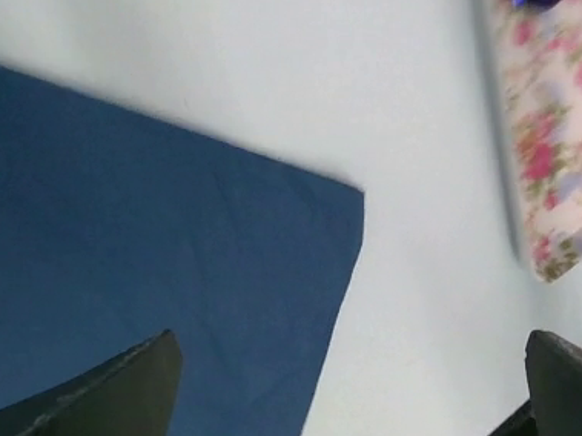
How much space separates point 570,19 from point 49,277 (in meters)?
0.32

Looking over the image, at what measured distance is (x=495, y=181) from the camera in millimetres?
357

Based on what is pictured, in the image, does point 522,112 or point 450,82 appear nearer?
point 450,82

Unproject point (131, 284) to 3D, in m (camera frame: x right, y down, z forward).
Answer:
(-0.065, 0.028, 0.254)

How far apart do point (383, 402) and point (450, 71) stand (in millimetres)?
191

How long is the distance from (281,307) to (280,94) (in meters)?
0.10

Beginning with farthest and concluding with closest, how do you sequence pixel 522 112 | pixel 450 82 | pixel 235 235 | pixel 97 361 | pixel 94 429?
1. pixel 522 112
2. pixel 450 82
3. pixel 235 235
4. pixel 97 361
5. pixel 94 429

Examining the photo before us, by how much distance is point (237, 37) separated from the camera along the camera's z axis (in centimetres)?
25.9

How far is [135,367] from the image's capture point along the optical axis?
0.12 metres

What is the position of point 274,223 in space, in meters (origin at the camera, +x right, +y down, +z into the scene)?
(-0.007, 0.003, 0.283)

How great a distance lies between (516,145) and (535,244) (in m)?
0.07

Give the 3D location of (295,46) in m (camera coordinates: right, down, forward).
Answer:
(0.003, -0.075, 0.273)

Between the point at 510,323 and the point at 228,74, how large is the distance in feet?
0.83

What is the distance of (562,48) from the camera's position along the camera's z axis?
0.36 m

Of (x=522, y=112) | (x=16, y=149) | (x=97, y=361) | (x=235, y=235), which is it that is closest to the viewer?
(x=16, y=149)

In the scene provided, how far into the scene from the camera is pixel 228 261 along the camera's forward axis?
27.5 centimetres

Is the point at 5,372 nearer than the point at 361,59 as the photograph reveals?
Yes

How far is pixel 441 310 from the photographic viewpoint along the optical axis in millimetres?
354

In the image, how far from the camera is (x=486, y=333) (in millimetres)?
380

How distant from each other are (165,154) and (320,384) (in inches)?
5.75

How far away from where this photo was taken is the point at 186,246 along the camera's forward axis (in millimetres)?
263

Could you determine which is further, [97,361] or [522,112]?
[522,112]

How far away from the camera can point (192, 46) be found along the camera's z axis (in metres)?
0.25
